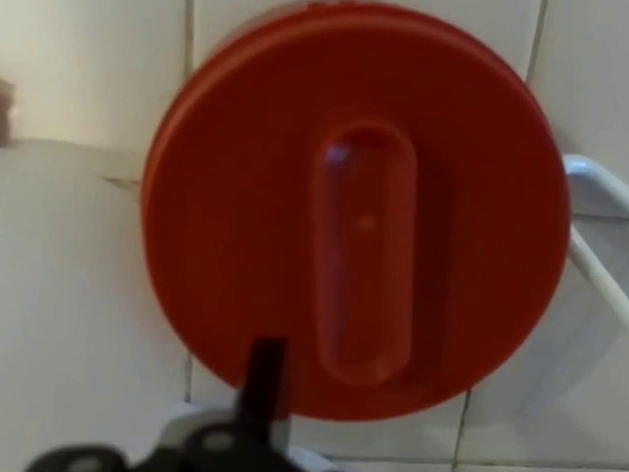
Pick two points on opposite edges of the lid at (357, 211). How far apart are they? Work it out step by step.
Real size: about 11.6 cm
Edge pixels: (162, 123), (549, 299)
Size in pixels = sqrt((549 - 162)^2 + (299 - 123)^2) = 425 px
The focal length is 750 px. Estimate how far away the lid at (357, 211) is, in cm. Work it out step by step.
Distance = focal length * real size / size in pixels = 750 * 11.6 / 425 = 20.5 cm
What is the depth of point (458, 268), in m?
0.21
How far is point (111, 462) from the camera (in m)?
0.11
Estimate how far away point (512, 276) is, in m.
0.21
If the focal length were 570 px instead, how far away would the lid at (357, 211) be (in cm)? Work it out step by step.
Distance = focal length * real size / size in pixels = 570 * 11.6 / 425 = 15.6 cm
